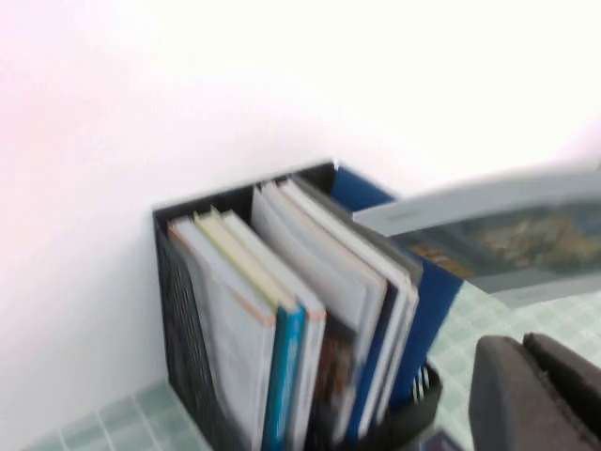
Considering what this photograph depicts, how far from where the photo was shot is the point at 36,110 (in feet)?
1.624

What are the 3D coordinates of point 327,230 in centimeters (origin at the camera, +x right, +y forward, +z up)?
(2.5, 57.5, 0.1)

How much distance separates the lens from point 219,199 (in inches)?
25.58

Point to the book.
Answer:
(506, 236)

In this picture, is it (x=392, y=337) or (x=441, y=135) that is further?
(x=441, y=135)

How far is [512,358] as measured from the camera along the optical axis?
0.331 feet

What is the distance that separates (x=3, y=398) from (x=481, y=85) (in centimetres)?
70.5

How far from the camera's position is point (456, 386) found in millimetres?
732

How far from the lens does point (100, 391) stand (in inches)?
28.16

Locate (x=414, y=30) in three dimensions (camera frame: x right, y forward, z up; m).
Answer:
(0.131, 0.674, 0.236)

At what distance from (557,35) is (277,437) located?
2.138 ft

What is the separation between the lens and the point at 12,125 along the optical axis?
0.491m

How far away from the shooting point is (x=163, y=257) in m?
0.628

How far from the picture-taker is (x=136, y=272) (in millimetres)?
647

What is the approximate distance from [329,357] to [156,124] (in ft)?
0.953

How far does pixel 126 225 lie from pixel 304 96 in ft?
0.789

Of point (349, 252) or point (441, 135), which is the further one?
point (441, 135)
